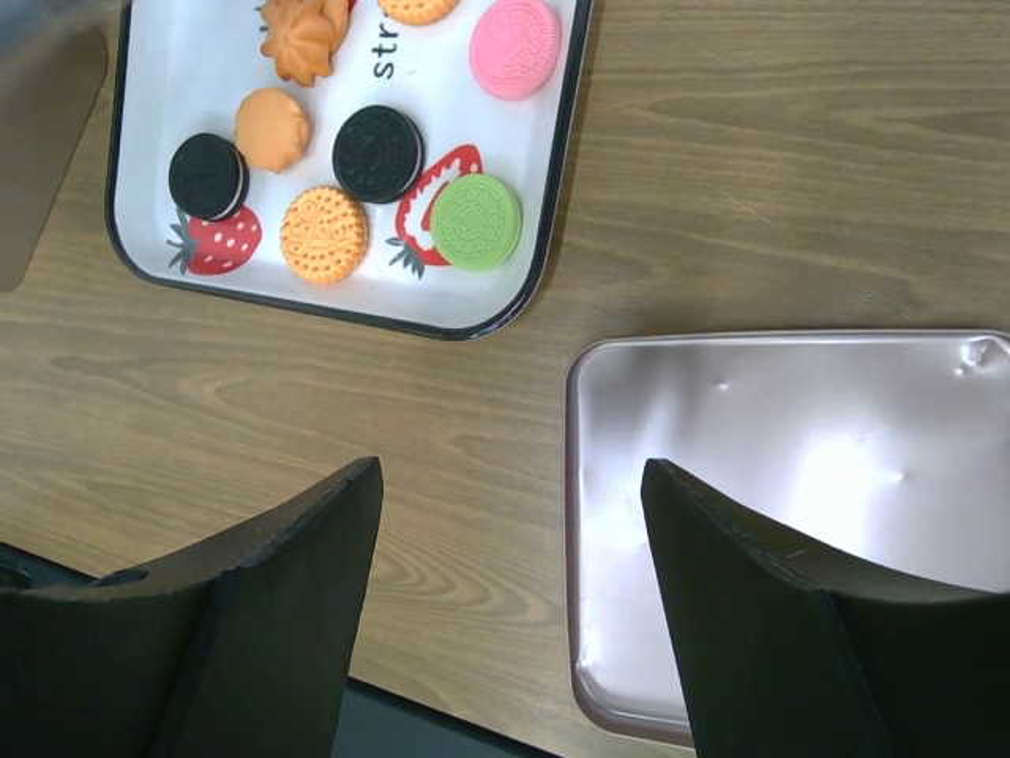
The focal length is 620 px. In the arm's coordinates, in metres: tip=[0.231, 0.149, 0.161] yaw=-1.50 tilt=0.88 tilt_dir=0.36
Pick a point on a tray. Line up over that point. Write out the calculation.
Tray: at (191, 62)
Going straight down, the gripper lands at: (611, 401)
Offset right in the picture ~ -0.235 m
Offset up in the picture ~ 0.186 m
Picture right, in the arm's axes = (cos(yaw), sin(yaw)) = (cos(-1.50), sin(-1.50)) = (0.071, -0.997)
Picture up, in the arm's axes = (-sin(yaw), cos(yaw)) = (0.997, 0.071)
Move = offset right * picture right + offset up * picture up = -0.235 * (0.071, -0.997) + 0.186 * (0.997, 0.071) = (0.169, 0.248) m
Target = tip + move = (0.231, 0.149) + (0.169, 0.248) = (0.400, 0.397) m
Length of the move = sqrt(0.169**2 + 0.248**2) = 0.300 m
Lined up already (within 0.02 m)? 0.300 >= 0.02, so no
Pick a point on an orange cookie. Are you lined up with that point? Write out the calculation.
Orange cookie: at (324, 232)
Going straight down, the gripper lands at: (611, 401)
Offset right in the picture ~ -0.143 m
Offset up in the picture ~ 0.082 m
Picture right, in the arm's axes = (cos(yaw), sin(yaw)) = (cos(-1.50), sin(-1.50)) = (0.071, -0.997)
Picture up, in the arm's axes = (-sin(yaw), cos(yaw)) = (0.997, 0.071)
Move = offset right * picture right + offset up * picture up = -0.143 * (0.071, -0.997) + 0.082 * (0.997, 0.071) = (0.072, 0.148) m
Target = tip + move = (0.231, 0.149) + (0.072, 0.148) = (0.303, 0.297) m
Length of the move = sqrt(0.072**2 + 0.148**2) = 0.165 m
Lined up (within 0.02 m)? 0.165 >= 0.02, so no
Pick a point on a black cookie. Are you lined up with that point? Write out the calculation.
Black cookie: at (381, 146)
Going straight down, the gripper lands at: (611, 401)
Offset right in the picture ~ -0.111 m
Offset up in the picture ~ 0.123 m
Picture right, in the arm's axes = (cos(yaw), sin(yaw)) = (cos(-1.50), sin(-1.50)) = (0.071, -0.997)
Picture up, in the arm's axes = (-sin(yaw), cos(yaw)) = (0.997, 0.071)
Move = offset right * picture right + offset up * picture up = -0.111 * (0.071, -0.997) + 0.123 * (0.997, 0.071) = (0.115, 0.119) m
Target = tip + move = (0.231, 0.149) + (0.115, 0.119) = (0.346, 0.268) m
Length of the move = sqrt(0.115**2 + 0.119**2) = 0.165 m
Lined up (within 0.02 m)? 0.165 >= 0.02, so no
